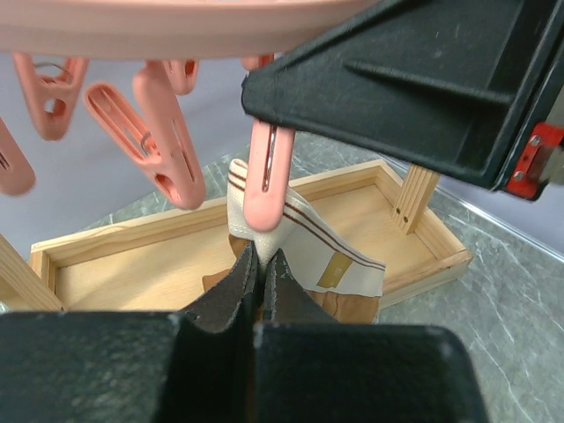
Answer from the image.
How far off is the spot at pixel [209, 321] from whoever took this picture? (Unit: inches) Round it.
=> 3
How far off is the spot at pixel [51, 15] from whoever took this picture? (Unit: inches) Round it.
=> 3
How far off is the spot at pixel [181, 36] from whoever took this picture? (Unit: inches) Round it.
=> 4
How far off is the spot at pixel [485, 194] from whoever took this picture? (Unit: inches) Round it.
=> 26
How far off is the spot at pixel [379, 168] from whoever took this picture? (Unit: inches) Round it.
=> 24
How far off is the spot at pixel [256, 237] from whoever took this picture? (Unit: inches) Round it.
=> 5
